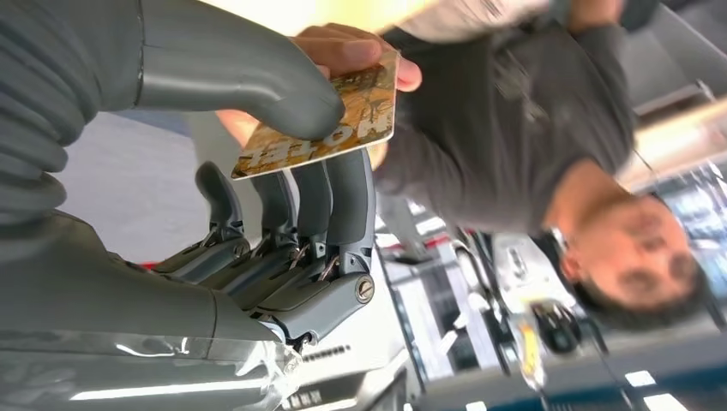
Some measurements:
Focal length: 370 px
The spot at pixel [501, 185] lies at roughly 61.1 cm from the camera.
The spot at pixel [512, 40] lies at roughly 65.9 cm from the camera.
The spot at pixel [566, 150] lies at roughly 60.5 cm from the camera.
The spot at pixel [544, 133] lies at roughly 61.5 cm from the camera.
